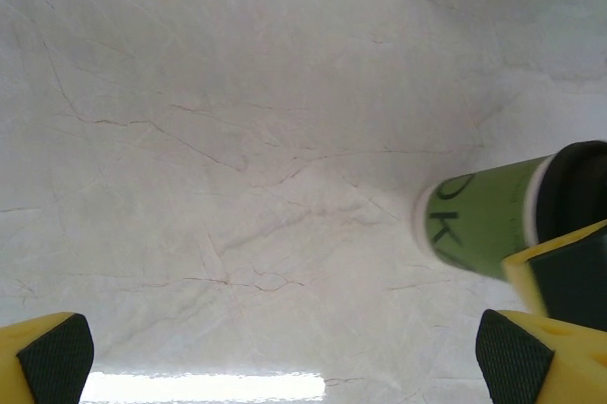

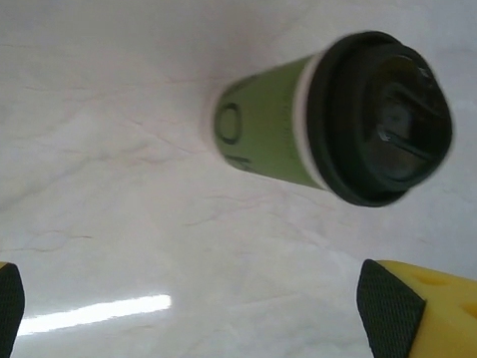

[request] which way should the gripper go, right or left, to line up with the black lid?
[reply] right
